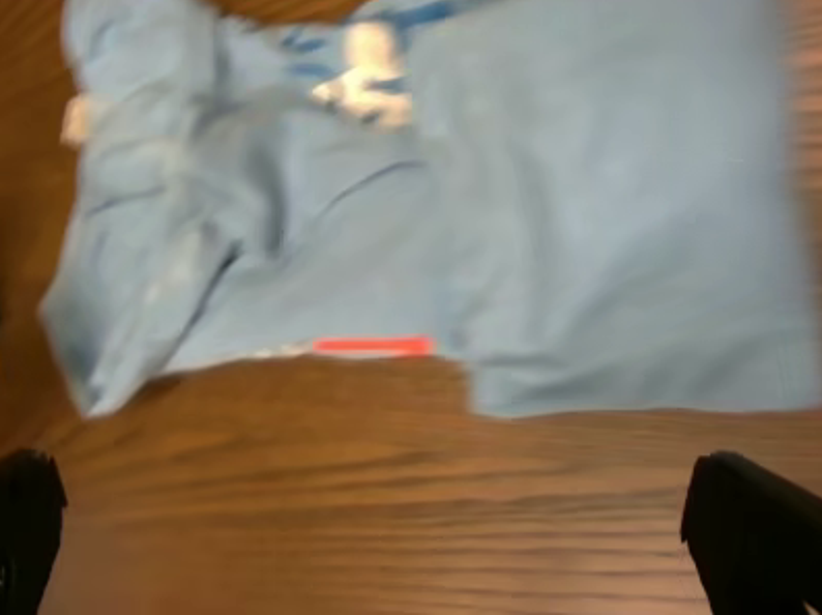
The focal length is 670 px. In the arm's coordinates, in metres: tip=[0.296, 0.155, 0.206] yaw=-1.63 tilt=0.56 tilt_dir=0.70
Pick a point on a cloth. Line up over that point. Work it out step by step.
Cloth: at (473, 170)
Where the gripper would land: (559, 315)
Offset right in the image: about -0.034 m
Offset up in the image: about 0.057 m
Image right, in the arm's axes = (cos(yaw), sin(yaw)) = (cos(-1.63), sin(-1.63)) = (-0.059, -0.998)
Image up, in the arm's axes = (-sin(yaw), cos(yaw)) = (0.998, -0.059)
Move = offset right * image right + offset up * image up = -0.034 * (-0.059, -0.998) + 0.057 * (0.998, -0.059) = (0.059, 0.031) m
New position = tip + move = (0.296, 0.155) + (0.059, 0.031) = (0.355, 0.186) m
Length of the move = sqrt(0.059^2 + 0.031^2) = 0.067 m
Lined up before moving (within 0.02 m)? 0.067 >= 0.02, so no
